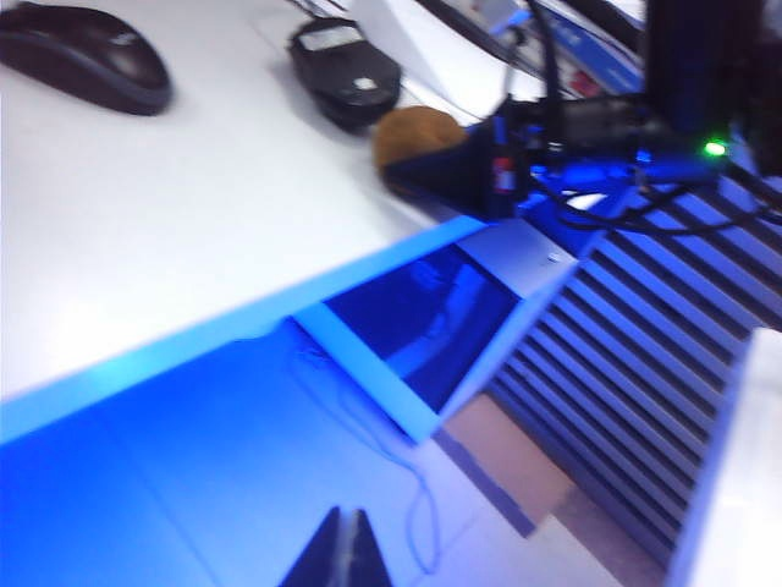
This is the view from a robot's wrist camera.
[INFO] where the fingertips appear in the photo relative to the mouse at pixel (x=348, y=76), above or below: below
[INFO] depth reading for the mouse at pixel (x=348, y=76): 40 centimeters
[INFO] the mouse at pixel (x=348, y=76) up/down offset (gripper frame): up by 2 centimeters
